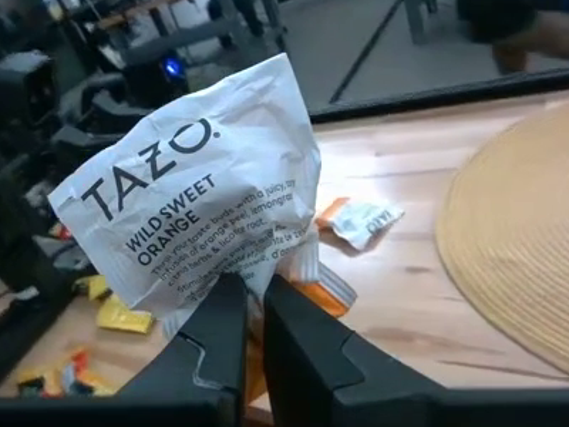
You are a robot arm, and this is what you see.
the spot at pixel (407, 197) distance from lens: 0.471 meters
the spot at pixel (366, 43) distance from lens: 3.396 meters
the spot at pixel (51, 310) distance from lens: 0.484 meters
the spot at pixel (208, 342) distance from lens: 0.070 meters
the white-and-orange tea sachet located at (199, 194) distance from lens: 0.098 meters
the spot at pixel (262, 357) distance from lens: 0.099 meters
